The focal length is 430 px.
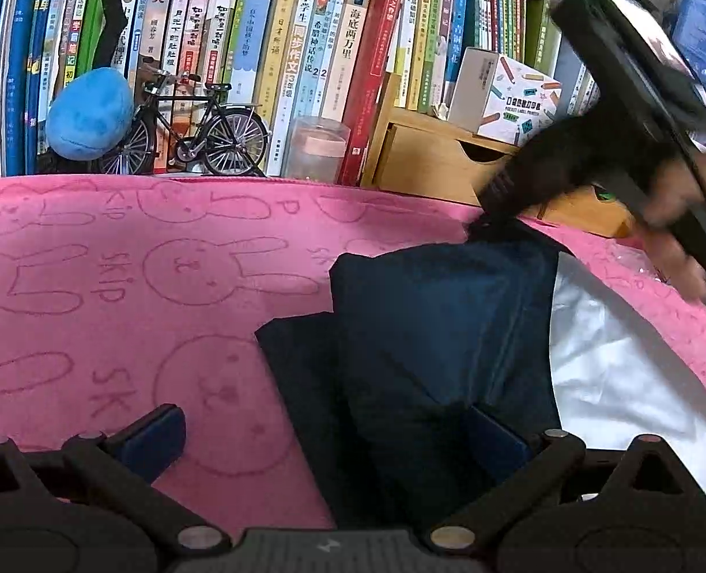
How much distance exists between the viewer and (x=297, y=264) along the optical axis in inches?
10.28

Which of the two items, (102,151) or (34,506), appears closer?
(34,506)

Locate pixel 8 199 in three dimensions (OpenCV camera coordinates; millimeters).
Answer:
(-254, -69, 241)

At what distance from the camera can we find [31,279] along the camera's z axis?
0.18m

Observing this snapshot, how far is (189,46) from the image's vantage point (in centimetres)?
31.1

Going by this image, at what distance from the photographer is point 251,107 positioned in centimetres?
36.8

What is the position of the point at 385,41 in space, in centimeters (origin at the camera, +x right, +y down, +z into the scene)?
(3.1, -22.0, 34.1)

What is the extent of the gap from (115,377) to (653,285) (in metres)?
0.57

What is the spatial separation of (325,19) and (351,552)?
40.5cm

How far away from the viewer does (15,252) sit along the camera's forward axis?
0.20 meters

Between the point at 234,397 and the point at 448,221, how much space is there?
0.966 ft

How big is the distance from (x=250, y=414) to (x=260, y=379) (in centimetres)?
2.0

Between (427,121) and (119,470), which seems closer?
(119,470)

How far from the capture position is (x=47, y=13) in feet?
0.71

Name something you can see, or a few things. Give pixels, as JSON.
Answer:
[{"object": "dark navy fabric garment", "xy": [445, 338]}]

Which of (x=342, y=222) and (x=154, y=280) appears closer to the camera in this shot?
(x=154, y=280)

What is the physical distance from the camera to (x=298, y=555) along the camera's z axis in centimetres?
5.3

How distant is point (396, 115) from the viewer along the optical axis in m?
0.39
